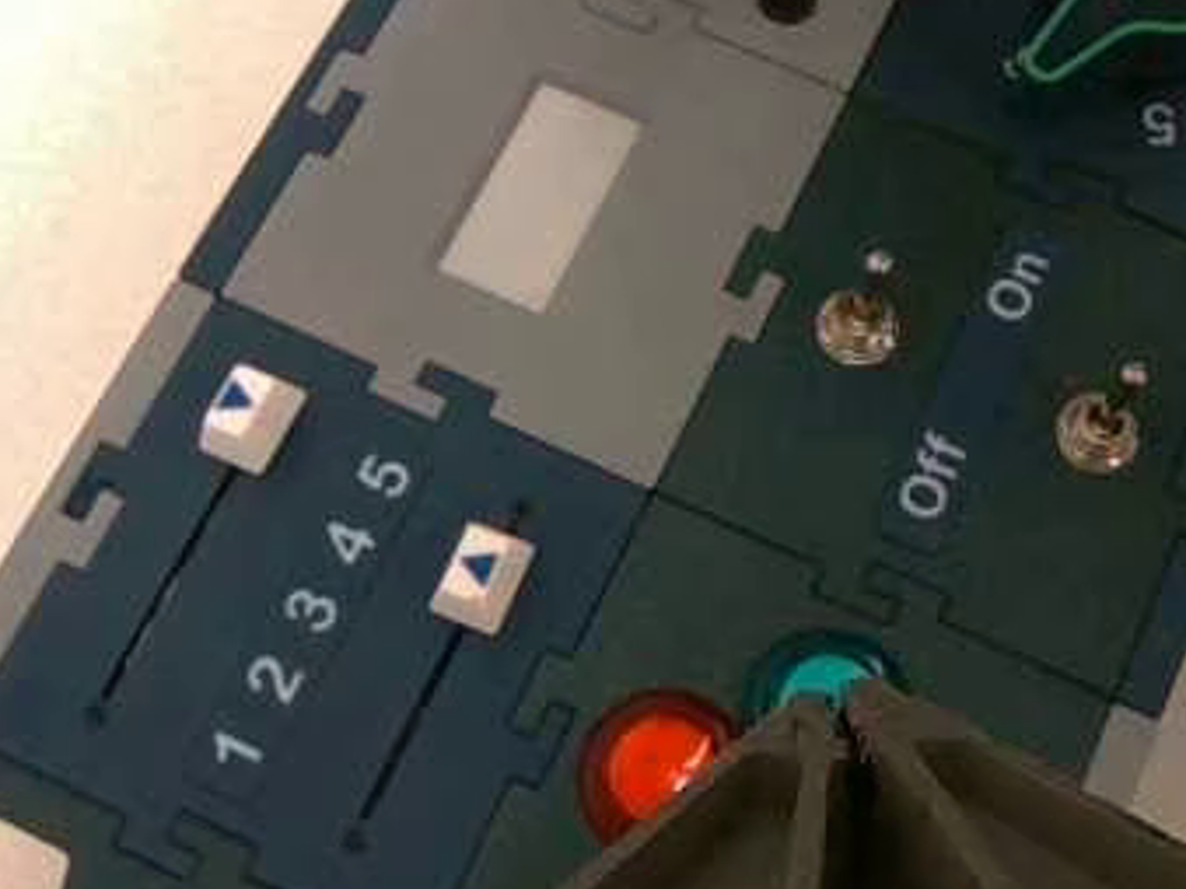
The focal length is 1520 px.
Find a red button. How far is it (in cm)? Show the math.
Location: (662, 729)
Opposite edges: (583, 798), (709, 704)
Apparent size = sqrt((709 - 583)^2 + (798 - 704)^2) = 157 px
Actual size ≈ 2.9 cm
Depth = focal length * actual size / apparent size = 1520 * 2.9 / 157 = 28.1 cm
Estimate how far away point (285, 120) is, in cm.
32.5
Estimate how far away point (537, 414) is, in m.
0.308
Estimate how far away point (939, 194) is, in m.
0.325
